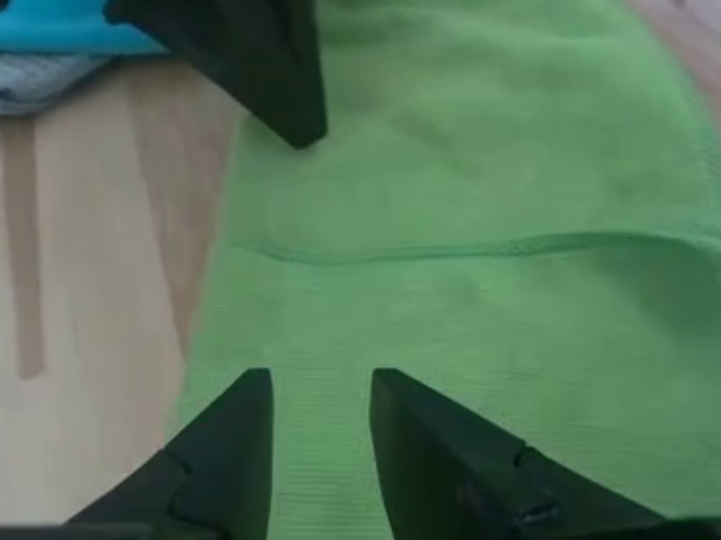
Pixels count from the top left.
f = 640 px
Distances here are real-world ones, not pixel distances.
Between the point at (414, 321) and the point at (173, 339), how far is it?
0.07 m
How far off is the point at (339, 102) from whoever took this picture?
0.24 m
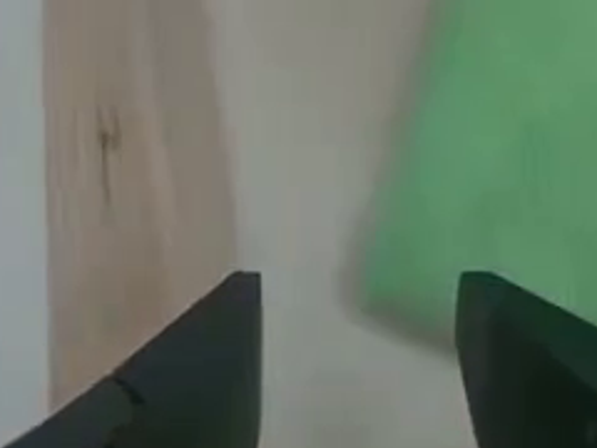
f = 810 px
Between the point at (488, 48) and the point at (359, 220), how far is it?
0.05 m
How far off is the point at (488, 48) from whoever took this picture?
0.17 m
